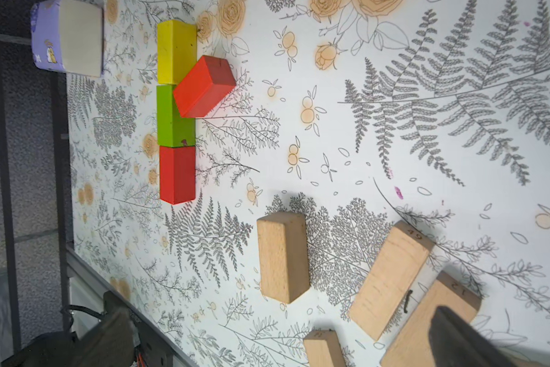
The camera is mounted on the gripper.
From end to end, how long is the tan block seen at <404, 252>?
I'd put the tan block seen at <404, 252> at 3.0 inches.
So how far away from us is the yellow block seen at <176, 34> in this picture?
Around 12.2 inches.
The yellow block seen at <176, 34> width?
I'd estimate 1.6 inches.
